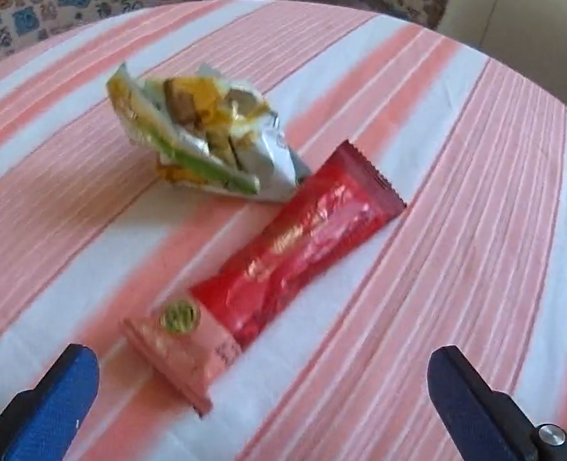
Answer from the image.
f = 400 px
The glossy red wrapper located at (297,254) is at a depth of 5.9 inches.
In camera coordinates, the spot at pixel (288,363) has a depth of 5.6 inches.
The spot at pixel (288,247) lies at roughly 5.9 inches from the camera.
From the lens, the round counter located at (493,221) is about 7.4 inches away.
Looking through the camera, the crumpled foil packet located at (206,137) is about 6.1 inches away.
The round counter located at (493,221) lies at a distance from the glossy red wrapper located at (297,254) of about 4.4 inches.
Relative to the camera, the spot at pixel (293,31) sits at a depth of 10.8 inches.
